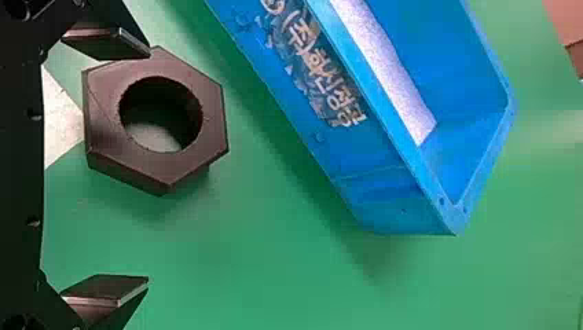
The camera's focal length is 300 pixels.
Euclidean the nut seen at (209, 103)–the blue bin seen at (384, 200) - 6.9 in
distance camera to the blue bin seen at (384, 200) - 10.8 in
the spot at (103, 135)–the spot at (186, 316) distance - 5.6 in
